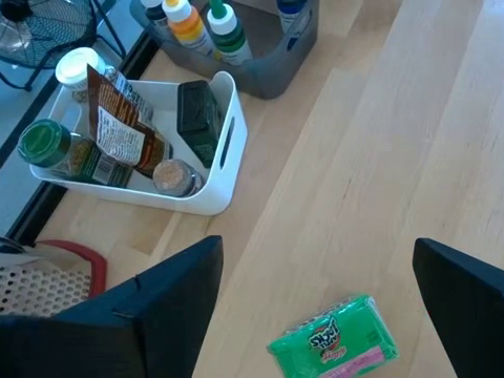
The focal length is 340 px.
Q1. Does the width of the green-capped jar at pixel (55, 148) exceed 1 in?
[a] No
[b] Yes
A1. b

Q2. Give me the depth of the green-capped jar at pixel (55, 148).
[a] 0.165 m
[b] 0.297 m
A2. b

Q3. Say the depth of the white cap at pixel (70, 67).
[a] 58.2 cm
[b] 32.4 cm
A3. b

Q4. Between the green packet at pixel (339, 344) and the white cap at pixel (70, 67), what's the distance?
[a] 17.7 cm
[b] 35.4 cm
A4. b

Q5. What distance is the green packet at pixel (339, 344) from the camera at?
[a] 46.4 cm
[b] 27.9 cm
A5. b

